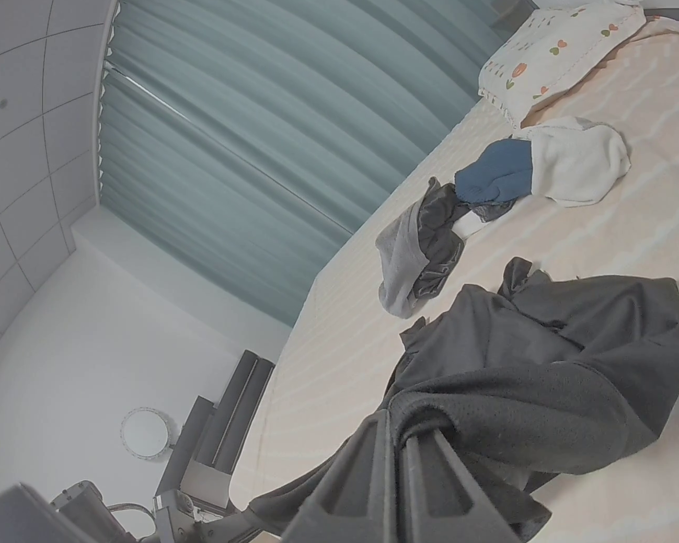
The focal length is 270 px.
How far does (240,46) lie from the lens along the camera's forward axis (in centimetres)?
130.2

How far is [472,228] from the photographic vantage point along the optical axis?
1.603ft

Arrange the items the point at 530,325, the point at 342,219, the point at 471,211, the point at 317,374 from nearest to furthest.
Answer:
1. the point at 530,325
2. the point at 471,211
3. the point at 317,374
4. the point at 342,219

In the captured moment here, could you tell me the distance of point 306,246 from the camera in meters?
2.20

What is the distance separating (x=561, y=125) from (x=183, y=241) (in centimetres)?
303.0

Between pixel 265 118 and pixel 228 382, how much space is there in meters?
2.57

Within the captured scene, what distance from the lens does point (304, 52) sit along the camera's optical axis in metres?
1.25

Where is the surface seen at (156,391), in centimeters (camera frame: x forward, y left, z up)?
(240.2, 189.8, -118.2)

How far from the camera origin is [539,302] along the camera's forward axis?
0.24 m

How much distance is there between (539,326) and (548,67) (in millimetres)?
601

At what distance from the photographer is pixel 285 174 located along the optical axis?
181.5 centimetres

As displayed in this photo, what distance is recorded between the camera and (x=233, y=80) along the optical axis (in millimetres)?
1452

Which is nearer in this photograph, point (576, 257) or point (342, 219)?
point (576, 257)

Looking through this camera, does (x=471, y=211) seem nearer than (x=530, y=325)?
No

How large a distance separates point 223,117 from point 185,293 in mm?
1874

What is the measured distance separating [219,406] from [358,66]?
288.9 centimetres

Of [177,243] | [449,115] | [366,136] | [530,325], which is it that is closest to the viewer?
[530,325]

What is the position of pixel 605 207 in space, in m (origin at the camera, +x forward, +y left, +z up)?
(0.230, -0.324, 0.083)

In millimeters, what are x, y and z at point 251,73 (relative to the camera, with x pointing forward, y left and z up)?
(1401, 574, 1175)

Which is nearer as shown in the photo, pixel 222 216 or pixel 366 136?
pixel 366 136

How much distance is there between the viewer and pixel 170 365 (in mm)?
2594

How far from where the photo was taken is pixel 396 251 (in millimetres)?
513

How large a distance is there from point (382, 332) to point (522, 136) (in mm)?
479
